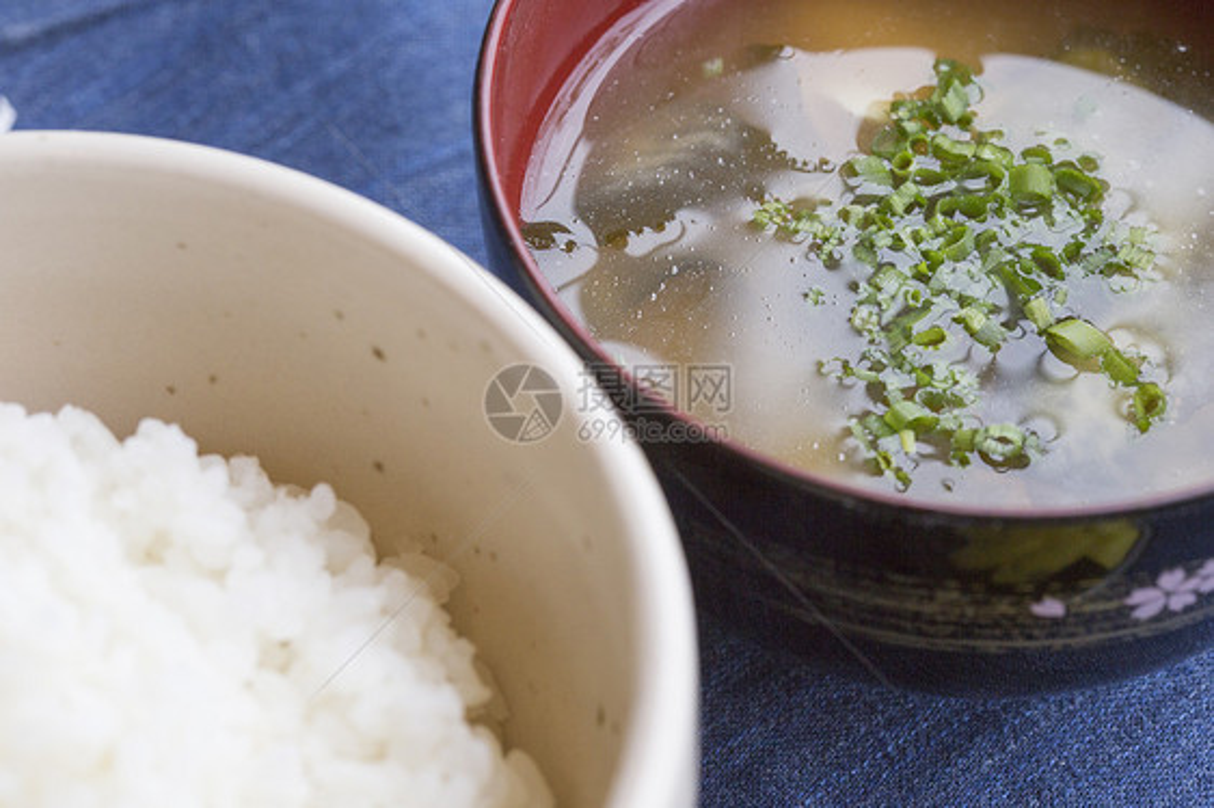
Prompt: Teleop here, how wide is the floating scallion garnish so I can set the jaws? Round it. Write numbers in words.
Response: Five centimetres.

